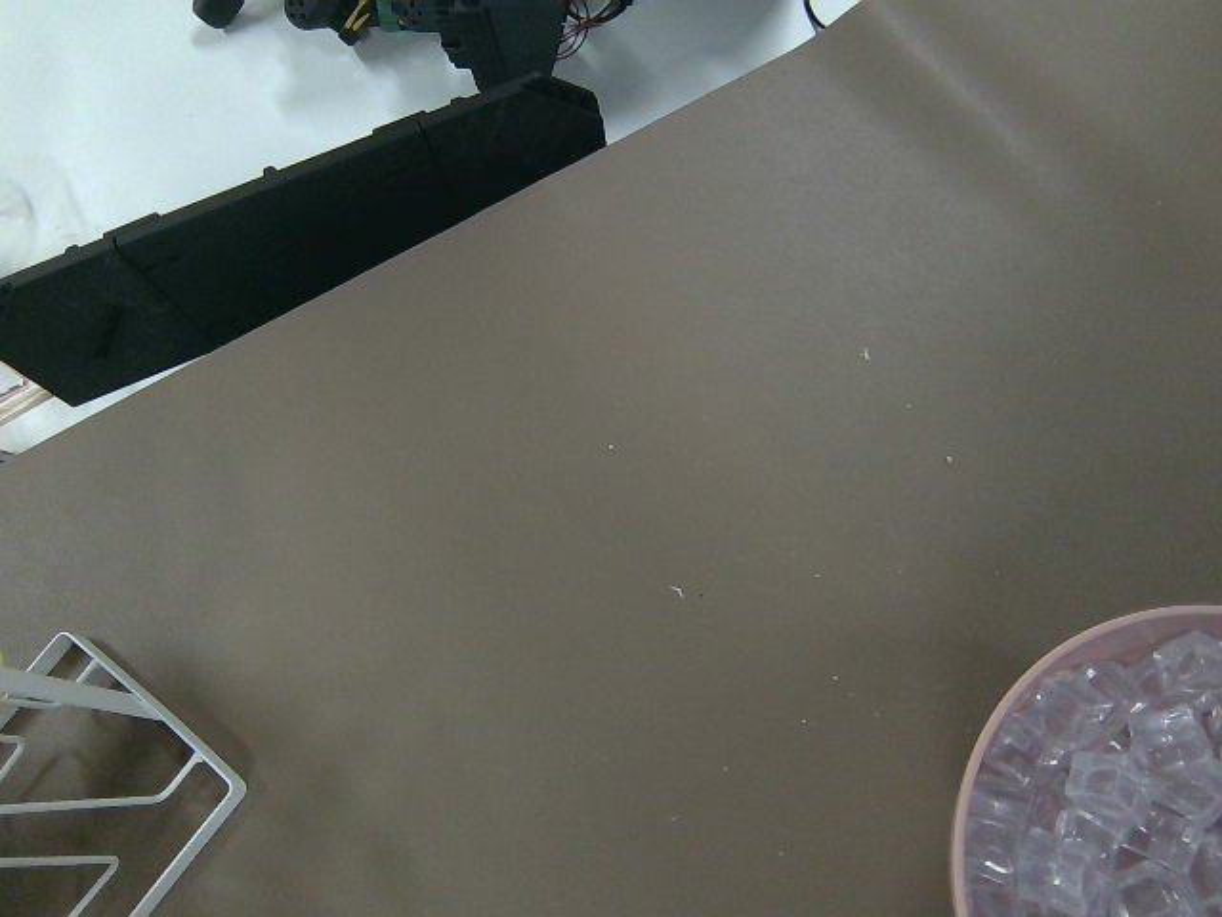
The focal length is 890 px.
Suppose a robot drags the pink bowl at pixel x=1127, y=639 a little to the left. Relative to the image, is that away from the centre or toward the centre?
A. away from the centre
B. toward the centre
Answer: B.
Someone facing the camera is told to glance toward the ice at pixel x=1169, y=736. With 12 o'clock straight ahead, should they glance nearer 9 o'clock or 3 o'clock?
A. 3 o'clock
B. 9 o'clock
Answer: B.
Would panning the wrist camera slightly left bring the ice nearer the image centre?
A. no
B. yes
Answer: A.
